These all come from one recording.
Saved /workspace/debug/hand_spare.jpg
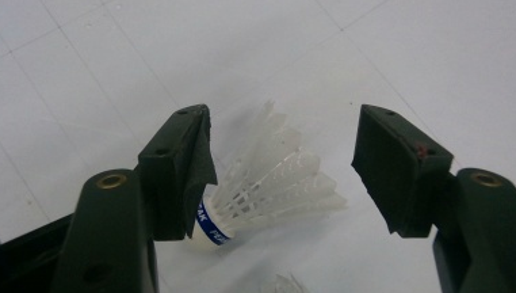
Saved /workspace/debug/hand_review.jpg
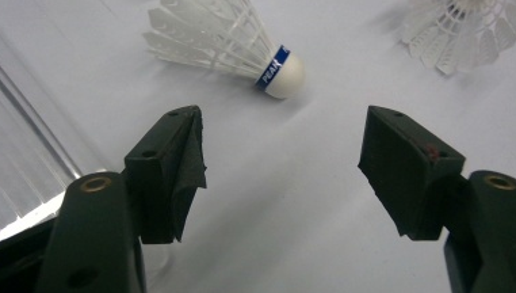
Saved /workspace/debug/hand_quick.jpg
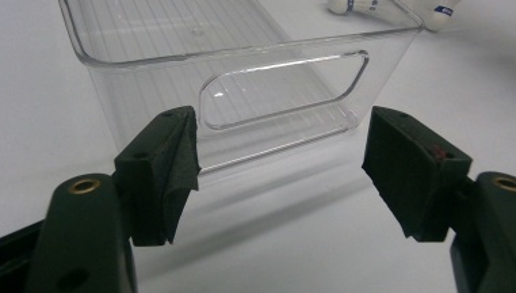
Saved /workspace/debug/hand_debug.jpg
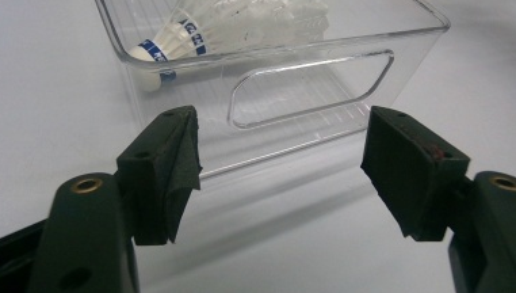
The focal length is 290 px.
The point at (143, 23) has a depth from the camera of twenty-three centimetres.
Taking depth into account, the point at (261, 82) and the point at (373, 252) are thirteen centimetres apart.
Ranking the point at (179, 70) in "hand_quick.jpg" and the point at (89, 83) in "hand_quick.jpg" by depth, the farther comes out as the point at (89, 83) in "hand_quick.jpg".
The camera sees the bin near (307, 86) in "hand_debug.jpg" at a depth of twenty-one centimetres.
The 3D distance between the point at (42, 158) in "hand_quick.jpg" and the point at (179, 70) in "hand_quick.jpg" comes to ten centimetres.
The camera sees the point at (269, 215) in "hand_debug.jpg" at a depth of fifteen centimetres.
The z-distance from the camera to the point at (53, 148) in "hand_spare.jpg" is seventeen centimetres.
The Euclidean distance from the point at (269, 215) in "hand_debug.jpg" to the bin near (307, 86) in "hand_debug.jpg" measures eleven centimetres.
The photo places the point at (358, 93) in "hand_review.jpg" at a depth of eighteen centimetres.
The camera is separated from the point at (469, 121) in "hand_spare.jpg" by nineteen centimetres.
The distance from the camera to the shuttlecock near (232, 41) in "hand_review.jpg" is fourteen centimetres.
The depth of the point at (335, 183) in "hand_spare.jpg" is seventeen centimetres.
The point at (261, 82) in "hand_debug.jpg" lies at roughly twenty-one centimetres from the camera.
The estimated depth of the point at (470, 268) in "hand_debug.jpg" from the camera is seven centimetres.
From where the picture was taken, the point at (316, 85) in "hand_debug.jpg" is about twenty-two centimetres away.
